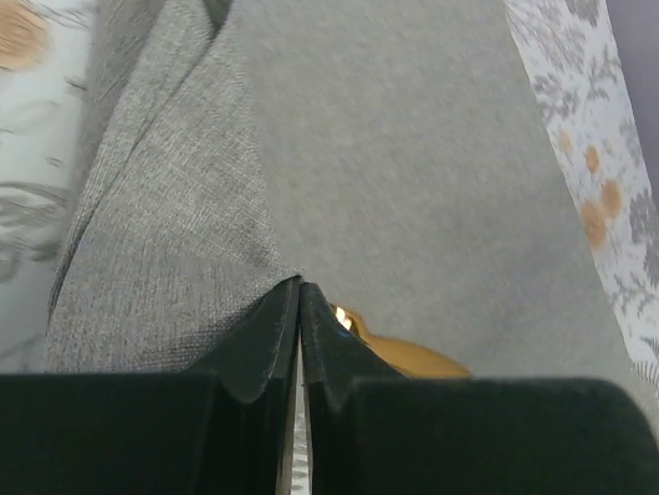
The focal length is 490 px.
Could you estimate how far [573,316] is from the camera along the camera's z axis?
0.36 metres

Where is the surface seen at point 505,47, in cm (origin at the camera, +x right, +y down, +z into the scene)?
(12.0, -13.6, 33.4)

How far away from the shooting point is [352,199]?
0.25 meters

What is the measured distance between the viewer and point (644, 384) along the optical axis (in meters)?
0.41

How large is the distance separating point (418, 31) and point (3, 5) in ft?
0.70

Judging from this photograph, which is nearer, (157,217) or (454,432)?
(454,432)

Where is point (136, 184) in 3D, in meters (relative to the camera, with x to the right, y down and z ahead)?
(-0.060, -0.019, 0.147)

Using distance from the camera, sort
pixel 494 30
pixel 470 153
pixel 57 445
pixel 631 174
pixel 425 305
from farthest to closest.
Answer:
1. pixel 631 174
2. pixel 494 30
3. pixel 470 153
4. pixel 425 305
5. pixel 57 445

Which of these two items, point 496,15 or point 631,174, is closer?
point 496,15

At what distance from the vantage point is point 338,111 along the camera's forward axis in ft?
0.81

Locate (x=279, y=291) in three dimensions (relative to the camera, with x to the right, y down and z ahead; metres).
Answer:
(-0.014, 0.012, 0.131)

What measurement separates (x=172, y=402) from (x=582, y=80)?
443 millimetres

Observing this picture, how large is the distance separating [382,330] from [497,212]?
0.12 meters

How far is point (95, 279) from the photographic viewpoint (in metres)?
0.14

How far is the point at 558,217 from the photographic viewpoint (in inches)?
13.95

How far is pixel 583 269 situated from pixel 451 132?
15.9 centimetres

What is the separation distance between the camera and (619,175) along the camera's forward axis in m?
0.41

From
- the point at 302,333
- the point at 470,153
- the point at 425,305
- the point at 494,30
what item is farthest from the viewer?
the point at 494,30

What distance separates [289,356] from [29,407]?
0.06m

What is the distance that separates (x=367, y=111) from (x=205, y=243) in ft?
0.47

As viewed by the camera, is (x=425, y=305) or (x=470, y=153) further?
(x=470, y=153)

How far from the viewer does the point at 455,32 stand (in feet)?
1.00

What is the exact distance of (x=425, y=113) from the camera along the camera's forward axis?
0.936 ft
